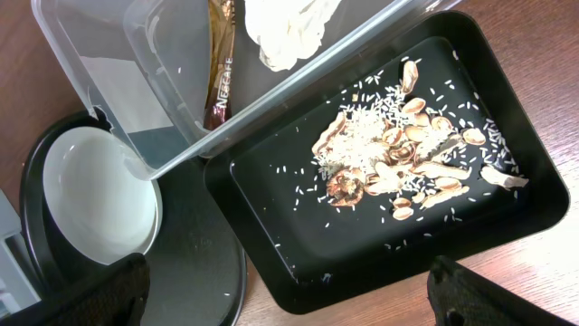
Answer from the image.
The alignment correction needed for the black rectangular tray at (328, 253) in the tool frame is 4.5 centimeters to the right and 15.4 centimeters down.
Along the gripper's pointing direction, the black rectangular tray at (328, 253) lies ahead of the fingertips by 18.1 centimeters.
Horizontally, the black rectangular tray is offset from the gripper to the right.
